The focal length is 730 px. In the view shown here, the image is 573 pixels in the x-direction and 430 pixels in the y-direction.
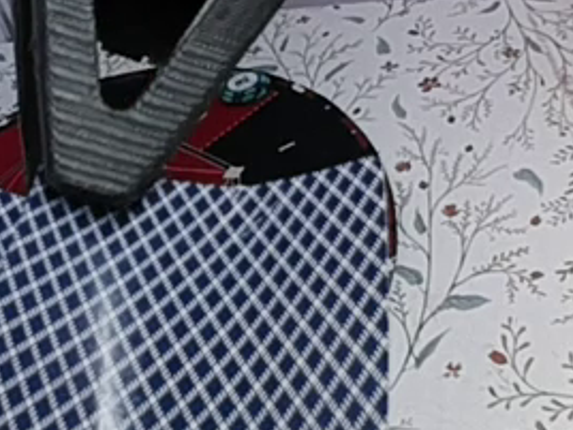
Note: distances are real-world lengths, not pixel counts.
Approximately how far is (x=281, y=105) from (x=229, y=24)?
478mm

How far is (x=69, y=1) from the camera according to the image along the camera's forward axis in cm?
11.0

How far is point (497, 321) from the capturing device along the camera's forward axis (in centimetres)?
40.2

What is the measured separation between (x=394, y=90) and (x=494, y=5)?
149 millimetres

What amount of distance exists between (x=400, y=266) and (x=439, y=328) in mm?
54

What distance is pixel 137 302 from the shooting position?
0.10m

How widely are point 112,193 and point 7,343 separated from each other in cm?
3.1

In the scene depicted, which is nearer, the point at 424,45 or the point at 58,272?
the point at 58,272

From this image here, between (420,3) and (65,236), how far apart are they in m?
0.62

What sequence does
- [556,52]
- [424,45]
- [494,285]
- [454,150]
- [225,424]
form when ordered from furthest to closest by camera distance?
[424,45]
[556,52]
[454,150]
[494,285]
[225,424]

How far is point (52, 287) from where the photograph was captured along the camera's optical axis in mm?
101

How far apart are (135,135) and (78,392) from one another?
4.3 centimetres

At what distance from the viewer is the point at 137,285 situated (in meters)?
0.10

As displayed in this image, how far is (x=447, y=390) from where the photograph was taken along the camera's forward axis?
0.38 metres

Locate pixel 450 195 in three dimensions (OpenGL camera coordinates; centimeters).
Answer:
(10.9, 1.1, -48.0)

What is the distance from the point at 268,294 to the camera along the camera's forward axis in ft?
0.34

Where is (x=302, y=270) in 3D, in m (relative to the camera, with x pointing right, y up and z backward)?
(0.002, -0.008, -0.105)

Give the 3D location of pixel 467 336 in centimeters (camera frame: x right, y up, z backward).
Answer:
(10.2, -6.9, -40.0)

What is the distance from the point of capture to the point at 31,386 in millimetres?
90

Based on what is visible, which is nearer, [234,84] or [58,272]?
[58,272]

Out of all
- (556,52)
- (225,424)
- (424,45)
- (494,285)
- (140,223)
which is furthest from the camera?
(424,45)

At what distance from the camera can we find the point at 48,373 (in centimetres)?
9.2

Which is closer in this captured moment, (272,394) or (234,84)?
(272,394)
